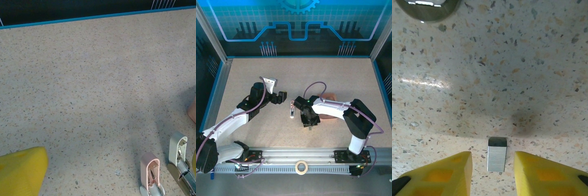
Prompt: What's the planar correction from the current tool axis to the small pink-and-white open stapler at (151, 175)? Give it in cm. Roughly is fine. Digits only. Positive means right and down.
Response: (5, 13)

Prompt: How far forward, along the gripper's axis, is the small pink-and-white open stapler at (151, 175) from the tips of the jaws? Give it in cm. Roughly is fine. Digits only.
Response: 8

